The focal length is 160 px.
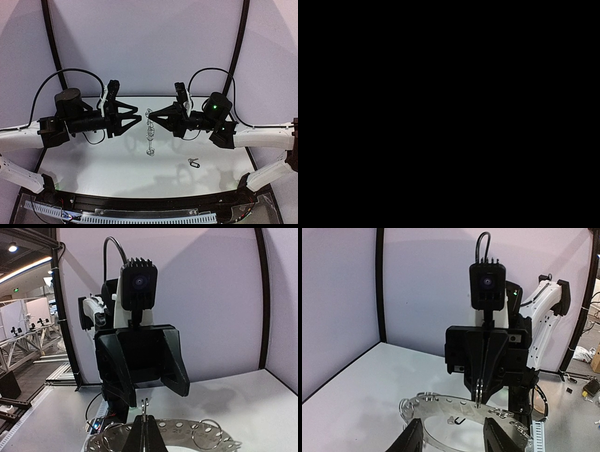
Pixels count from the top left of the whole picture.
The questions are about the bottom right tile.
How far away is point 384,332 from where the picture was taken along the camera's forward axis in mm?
894

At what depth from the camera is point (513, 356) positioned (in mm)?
181

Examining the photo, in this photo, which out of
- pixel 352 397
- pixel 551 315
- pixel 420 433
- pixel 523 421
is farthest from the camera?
pixel 352 397

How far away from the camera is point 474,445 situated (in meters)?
0.376

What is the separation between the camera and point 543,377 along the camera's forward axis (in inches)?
25.73

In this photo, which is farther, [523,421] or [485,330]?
[523,421]

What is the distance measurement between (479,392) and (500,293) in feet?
0.329

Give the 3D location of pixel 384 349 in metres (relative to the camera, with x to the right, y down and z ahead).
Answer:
(-0.335, 0.047, 0.809)

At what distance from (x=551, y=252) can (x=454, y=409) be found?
695 mm

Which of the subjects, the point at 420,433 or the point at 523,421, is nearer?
the point at 420,433

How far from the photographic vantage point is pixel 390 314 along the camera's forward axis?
839 millimetres

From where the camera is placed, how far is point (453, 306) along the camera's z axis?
0.717 m

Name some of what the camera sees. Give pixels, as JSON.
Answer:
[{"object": "keyring", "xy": [442, 407]}]

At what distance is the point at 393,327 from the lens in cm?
87.3

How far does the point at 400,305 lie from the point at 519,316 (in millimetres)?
660

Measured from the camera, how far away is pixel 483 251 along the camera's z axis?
1.883 feet

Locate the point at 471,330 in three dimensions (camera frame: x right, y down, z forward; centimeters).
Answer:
(2.6, -1.1, 17.6)

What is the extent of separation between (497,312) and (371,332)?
0.797 m
